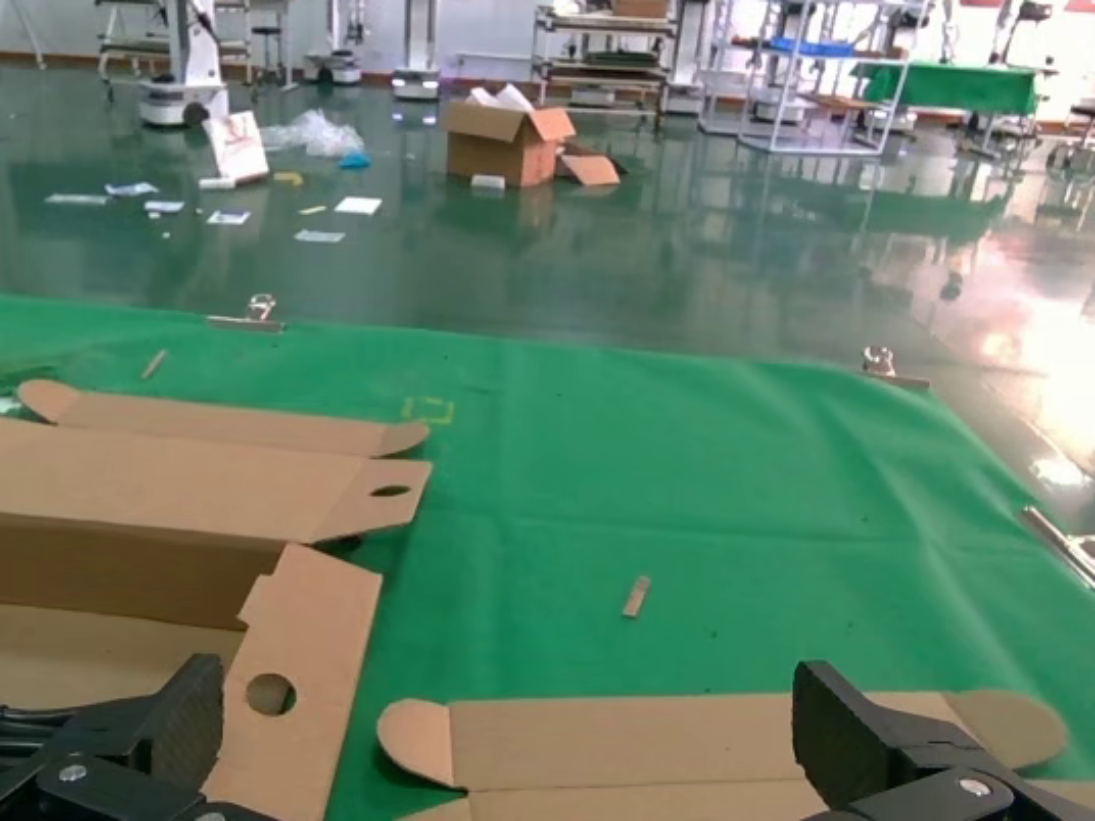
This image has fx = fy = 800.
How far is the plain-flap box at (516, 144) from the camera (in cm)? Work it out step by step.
True size ≈ 55.9 cm
Endpoints: (449, 140), (557, 148)
Size in the image = √((557 − 449)² + (148 − 140)²) = 108 px
Distance = focal length × true size ÷ size in the image = 800 × 55.9 ÷ 108 = 414.1 cm
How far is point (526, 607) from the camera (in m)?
0.439
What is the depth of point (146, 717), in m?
0.124
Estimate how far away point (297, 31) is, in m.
5.745
